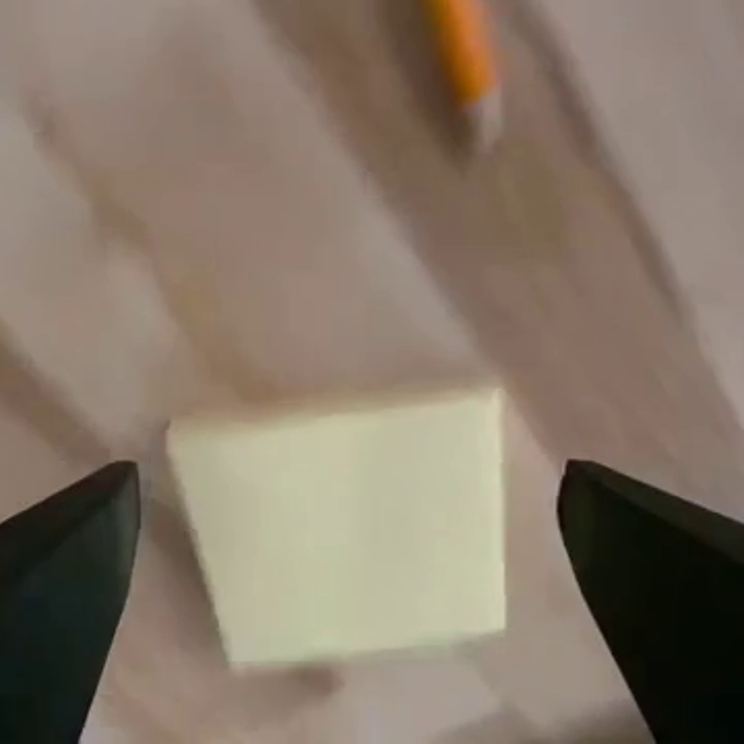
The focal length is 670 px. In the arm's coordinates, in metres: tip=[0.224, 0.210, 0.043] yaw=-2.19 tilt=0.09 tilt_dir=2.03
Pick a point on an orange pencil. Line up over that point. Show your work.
Orange pencil: pixel (468, 38)
Where the gripper would land: (348, 359)
Error right in the picture ≈ 0.020 m
Error up in the picture ≈ 0.067 m
Picture right, in the arm's axes = (cos(yaw), sin(yaw)) = (cos(-2.19), sin(-2.19)) = (-0.580, -0.814)
Picture up, in the arm's axes = (-sin(yaw), cos(yaw)) = (0.814, -0.580)
Move = error right · picture right + error up · picture up = 0.020 · (-0.580, -0.814) + 0.067 · (0.814, -0.580) = (0.043, -0.055) m
Goal = tip + move = (0.224, 0.210) + (0.043, -0.055) = (0.267, 0.155) m
Length of the move = √(0.043² + (-0.055)²) = 0.070 m
Already lined up (within 0.02 m)? 0.070 ≥ 0.02, so no
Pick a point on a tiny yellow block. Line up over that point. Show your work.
Tiny yellow block: pixel (344, 492)
Where the gripper would land: (348, 359)
Error right in the picture ≈ 0.000 m
Error up in the picture ≈ -0.034 m
Picture right, in the arm's axes = (cos(yaw), sin(yaw)) = (cos(-2.19), sin(-2.19)) = (-0.580, -0.814)
Picture up, in the arm's axes = (-sin(yaw), cos(yaw)) = (0.814, -0.580)
Move = error right · picture right + error up · picture up = 0.000 · (-0.580, -0.814) + (-0.034) · (0.814, -0.580) = (-0.028, 0.020) m
Goal = tip + move = (0.224, 0.210) + (-0.028, 0.020) = (0.196, 0.230) m
Length of the move = √((-0.028)² + 0.020²) = 0.034 m
Already lined up (within 0.02 m)? 0.034 ≥ 0.02, so no
